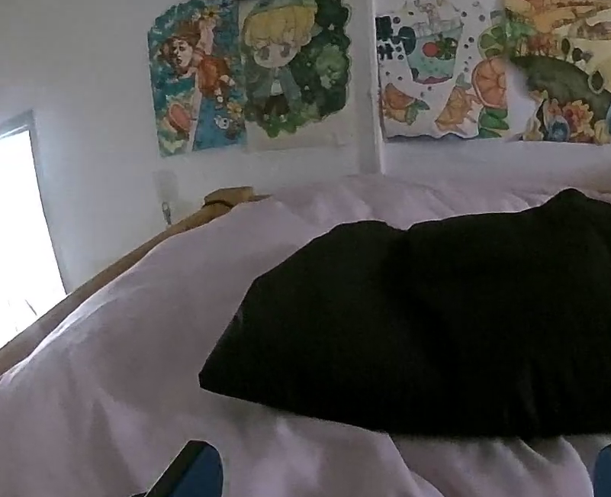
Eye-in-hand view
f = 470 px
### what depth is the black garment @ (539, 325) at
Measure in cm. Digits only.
22

